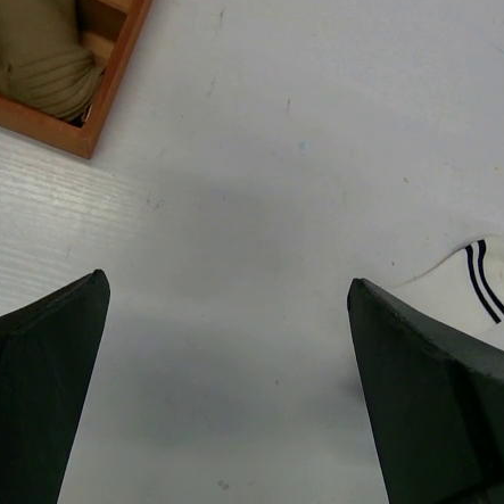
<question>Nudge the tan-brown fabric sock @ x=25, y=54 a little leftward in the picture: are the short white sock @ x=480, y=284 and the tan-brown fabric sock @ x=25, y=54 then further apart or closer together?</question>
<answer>further apart</answer>
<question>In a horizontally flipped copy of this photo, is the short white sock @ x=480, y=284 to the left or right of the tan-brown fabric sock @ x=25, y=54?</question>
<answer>left</answer>
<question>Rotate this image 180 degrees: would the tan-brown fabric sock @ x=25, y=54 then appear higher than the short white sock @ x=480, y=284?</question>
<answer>no</answer>
